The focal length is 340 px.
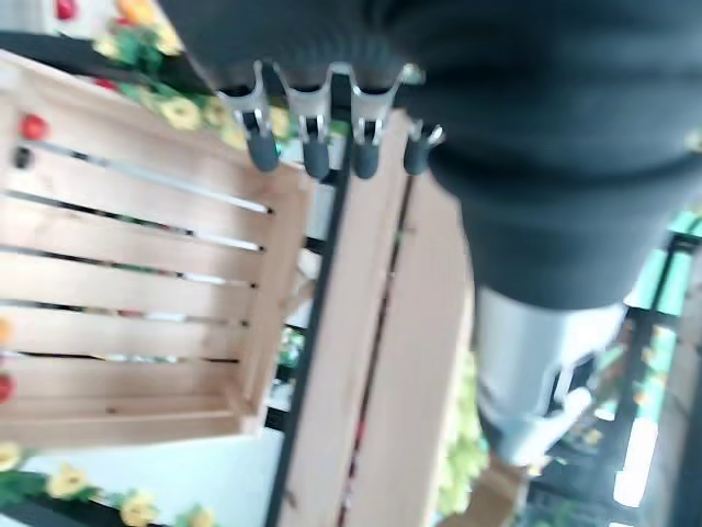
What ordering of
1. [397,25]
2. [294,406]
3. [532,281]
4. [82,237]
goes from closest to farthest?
[397,25], [532,281], [294,406], [82,237]

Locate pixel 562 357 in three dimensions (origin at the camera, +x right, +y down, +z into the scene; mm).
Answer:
(59, 21, 102)

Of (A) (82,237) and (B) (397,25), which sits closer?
(B) (397,25)

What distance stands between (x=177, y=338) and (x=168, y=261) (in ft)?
0.402

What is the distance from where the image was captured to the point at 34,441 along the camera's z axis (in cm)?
40.1

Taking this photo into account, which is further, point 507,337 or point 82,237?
point 82,237

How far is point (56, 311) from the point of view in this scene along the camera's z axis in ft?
1.543

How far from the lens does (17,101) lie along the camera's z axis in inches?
14.84

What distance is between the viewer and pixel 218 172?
540 millimetres

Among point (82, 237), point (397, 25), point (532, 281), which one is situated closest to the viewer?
point (397, 25)

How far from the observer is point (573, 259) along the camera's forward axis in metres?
0.075

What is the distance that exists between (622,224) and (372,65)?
7.1 centimetres

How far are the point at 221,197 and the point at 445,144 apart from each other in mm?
541

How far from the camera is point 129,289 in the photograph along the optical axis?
509 millimetres

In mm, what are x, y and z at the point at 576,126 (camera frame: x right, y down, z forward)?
(34, -24, 54)

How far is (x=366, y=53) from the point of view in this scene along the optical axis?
80 millimetres

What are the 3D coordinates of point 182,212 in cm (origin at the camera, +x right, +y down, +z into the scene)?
(-26.6, -10.8, 52.6)

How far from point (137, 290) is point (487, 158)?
56.9 cm

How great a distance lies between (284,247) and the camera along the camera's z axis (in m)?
0.552

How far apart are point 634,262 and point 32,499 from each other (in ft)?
1.690

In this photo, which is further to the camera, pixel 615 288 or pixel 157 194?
pixel 157 194

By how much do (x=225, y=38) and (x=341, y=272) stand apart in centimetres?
23.9

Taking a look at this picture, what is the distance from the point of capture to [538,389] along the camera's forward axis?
11.6cm
